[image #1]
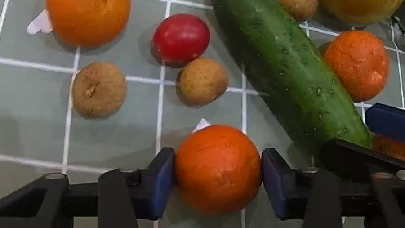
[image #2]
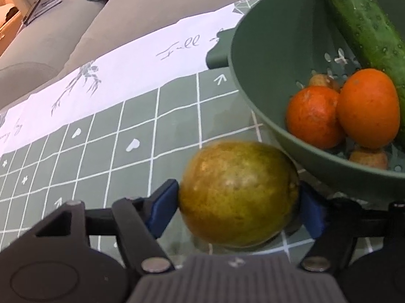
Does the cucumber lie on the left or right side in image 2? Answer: Right
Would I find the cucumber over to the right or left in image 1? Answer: Right
